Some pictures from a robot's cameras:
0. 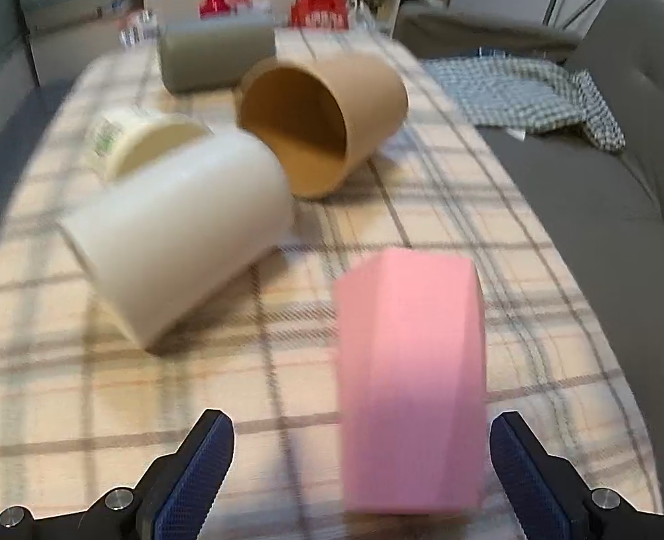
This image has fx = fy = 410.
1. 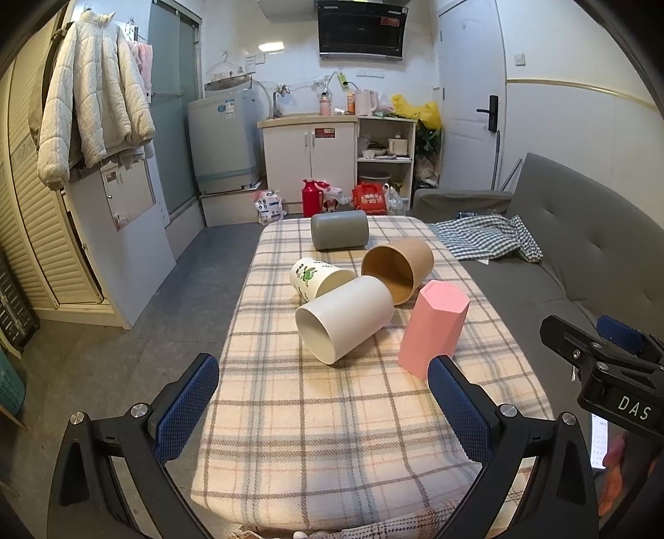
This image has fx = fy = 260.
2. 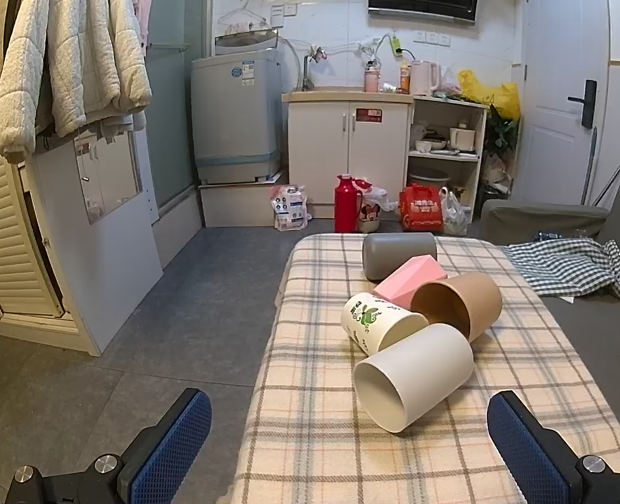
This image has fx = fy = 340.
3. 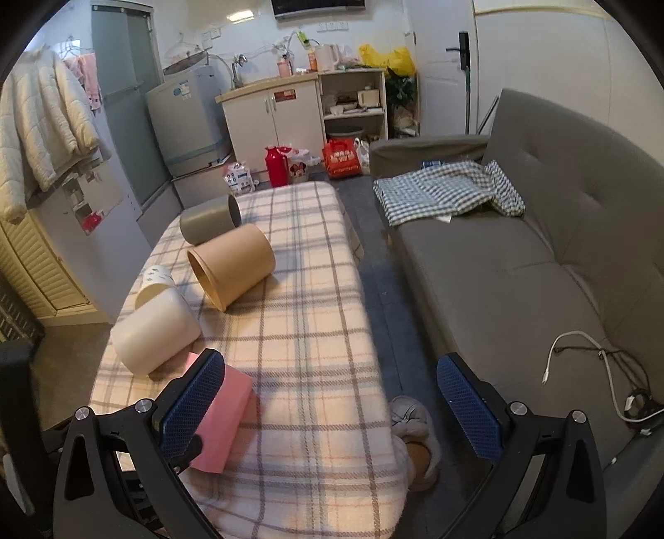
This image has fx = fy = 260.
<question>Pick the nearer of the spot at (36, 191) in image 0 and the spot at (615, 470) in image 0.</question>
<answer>The spot at (615, 470) in image 0.</answer>
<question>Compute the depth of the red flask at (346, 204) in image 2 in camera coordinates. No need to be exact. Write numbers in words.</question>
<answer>One thousand seven hundred sixty-six millimetres.</answer>
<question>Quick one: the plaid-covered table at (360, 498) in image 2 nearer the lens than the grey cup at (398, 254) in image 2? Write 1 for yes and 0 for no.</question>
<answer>1</answer>
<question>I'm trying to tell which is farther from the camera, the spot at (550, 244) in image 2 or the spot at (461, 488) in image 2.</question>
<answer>The spot at (550, 244) in image 2.</answer>
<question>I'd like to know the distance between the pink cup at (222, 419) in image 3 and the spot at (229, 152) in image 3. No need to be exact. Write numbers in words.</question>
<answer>Two thousand one hundred nineteen millimetres.</answer>
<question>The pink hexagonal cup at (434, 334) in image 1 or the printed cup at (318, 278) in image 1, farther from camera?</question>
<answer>The printed cup.</answer>
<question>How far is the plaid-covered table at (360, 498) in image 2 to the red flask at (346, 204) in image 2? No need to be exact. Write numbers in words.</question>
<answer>One thousand six hundred twenty-six millimetres.</answer>
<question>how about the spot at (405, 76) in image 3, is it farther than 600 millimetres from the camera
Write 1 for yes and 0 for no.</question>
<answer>1</answer>
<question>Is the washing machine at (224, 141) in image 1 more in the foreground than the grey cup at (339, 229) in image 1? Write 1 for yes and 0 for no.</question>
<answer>0</answer>
